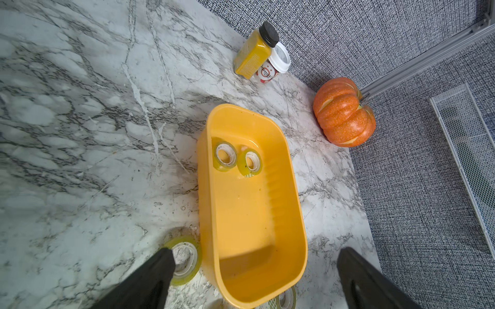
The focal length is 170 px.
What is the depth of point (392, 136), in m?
0.636
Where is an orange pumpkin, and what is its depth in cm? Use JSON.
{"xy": [346, 120], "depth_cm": 49.3}
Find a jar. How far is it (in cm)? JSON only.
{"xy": [277, 65], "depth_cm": 37.6}
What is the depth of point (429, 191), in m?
0.542
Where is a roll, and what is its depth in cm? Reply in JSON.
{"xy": [250, 164], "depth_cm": 32.0}
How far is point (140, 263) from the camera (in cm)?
18.4
